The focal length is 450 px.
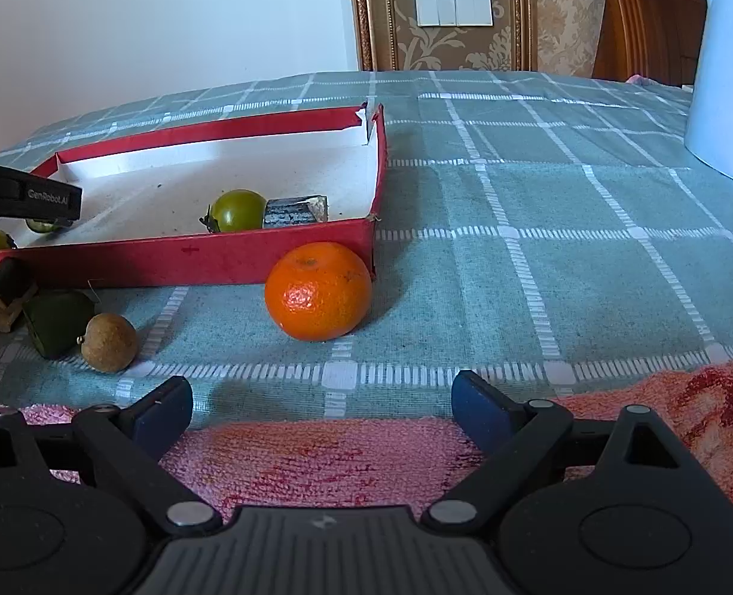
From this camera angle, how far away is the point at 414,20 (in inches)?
30.72

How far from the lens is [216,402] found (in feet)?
0.54

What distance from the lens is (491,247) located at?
0.788 feet

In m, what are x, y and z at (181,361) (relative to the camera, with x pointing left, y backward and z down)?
(0.082, -0.186, 0.029)

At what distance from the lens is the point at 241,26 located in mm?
781

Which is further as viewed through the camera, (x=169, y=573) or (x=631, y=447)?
(x=631, y=447)

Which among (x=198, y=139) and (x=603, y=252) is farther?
(x=198, y=139)

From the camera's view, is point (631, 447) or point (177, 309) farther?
point (177, 309)

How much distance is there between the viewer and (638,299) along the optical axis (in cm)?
19.9

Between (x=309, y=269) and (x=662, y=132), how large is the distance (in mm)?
463

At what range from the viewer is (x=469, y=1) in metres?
0.78

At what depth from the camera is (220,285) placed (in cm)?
22.6

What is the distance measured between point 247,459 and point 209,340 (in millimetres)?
81

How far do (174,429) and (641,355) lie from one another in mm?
185

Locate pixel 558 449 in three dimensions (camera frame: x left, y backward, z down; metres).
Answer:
(-0.039, -0.081, 0.031)

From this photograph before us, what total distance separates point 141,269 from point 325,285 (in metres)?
0.11

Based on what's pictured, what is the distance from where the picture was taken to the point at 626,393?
13.9 cm
